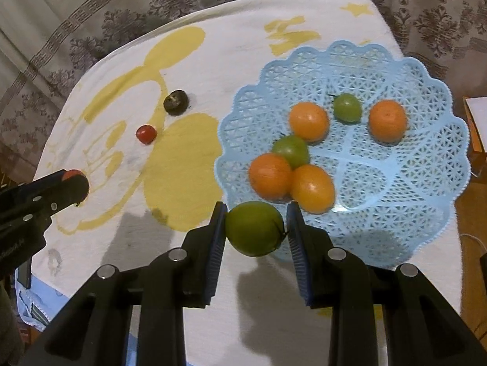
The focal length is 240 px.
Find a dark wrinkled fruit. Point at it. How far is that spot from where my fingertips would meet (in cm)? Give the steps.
Where the fingertips would meet: at (257, 215), depth: about 12.9 cm
Dark wrinkled fruit: at (175, 103), depth: about 32.1 cm
Ahead = object depth - fingertip depth = 32.1 - 12.9 = 19.2 cm
Right of the fingertips: about -11.3 cm
Down from the fingertips: about -10.0 cm
Distance = sqrt(ahead^2 + right^2 + down^2) = sqrt(19.2^2 + (-11.3)^2 + (-10.0)^2) = 24.4 cm
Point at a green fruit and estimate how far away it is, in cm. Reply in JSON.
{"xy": [254, 225], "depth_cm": 10.7}
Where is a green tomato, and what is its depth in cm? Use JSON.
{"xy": [347, 108], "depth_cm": 22.0}
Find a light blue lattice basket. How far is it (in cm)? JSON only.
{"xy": [395, 193], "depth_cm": 18.2}
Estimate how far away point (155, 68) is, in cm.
41.9
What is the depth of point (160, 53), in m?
0.445
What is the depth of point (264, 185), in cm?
18.5
